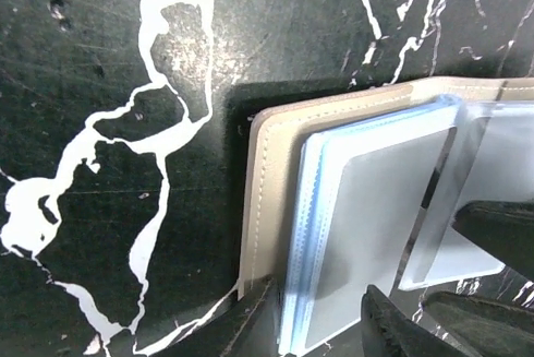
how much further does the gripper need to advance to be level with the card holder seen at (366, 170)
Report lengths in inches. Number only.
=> 0.5
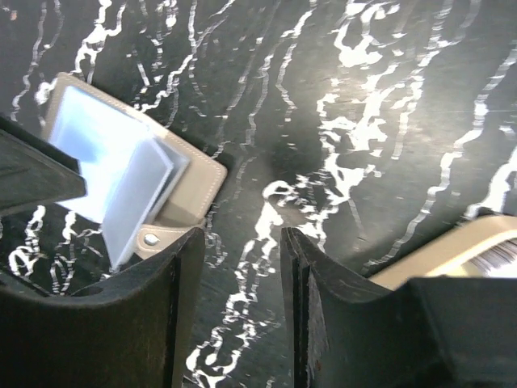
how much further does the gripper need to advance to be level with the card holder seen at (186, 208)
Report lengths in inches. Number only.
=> 2.8
